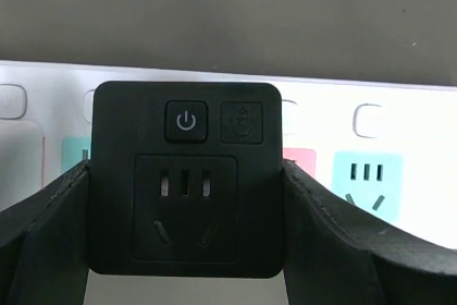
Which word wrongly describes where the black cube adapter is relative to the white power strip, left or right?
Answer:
right
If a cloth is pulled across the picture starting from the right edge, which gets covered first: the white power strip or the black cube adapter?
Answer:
the white power strip
